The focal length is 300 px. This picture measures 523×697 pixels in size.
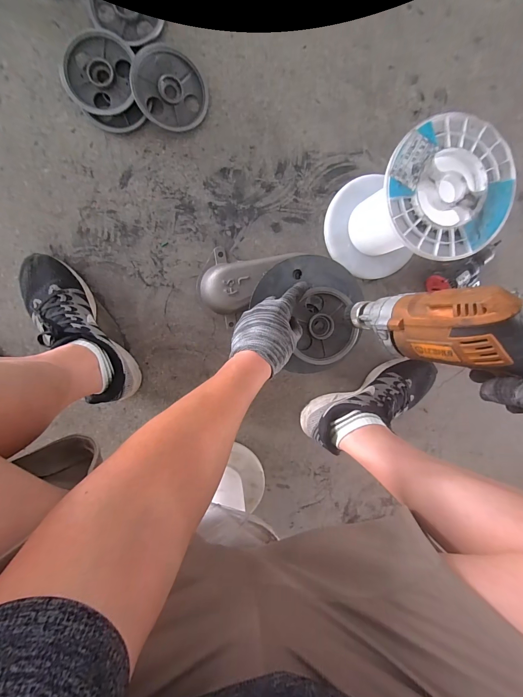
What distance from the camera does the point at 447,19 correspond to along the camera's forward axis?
1.851 feet

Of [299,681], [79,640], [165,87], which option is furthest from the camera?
[165,87]

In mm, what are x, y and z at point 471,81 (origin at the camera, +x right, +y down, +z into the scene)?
(408, -519, 588)

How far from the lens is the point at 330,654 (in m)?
0.259

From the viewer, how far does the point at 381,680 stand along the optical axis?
254 mm

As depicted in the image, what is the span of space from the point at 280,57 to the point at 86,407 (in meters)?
0.755

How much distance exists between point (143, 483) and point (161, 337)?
16.91 inches

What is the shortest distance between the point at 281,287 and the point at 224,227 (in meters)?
0.191

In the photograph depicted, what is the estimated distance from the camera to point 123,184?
550mm

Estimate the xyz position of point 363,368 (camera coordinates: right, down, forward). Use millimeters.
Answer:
(220, 43, 653)

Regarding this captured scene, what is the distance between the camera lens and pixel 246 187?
1.879 feet

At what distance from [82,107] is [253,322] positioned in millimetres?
486

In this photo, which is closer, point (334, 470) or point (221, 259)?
point (221, 259)

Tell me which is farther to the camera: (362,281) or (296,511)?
(296,511)

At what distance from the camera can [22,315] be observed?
57.7cm

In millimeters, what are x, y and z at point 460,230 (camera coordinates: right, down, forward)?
(263, -156, 401)

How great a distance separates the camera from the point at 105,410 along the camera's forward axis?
619 millimetres

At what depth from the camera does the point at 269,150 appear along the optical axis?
567mm

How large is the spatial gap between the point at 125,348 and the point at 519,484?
0.943 meters

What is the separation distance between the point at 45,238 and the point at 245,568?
0.621 meters

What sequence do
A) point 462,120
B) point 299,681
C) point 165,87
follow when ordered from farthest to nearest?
point 165,87 → point 462,120 → point 299,681

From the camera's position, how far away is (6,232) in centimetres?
54.3

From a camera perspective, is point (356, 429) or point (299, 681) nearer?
point (299, 681)
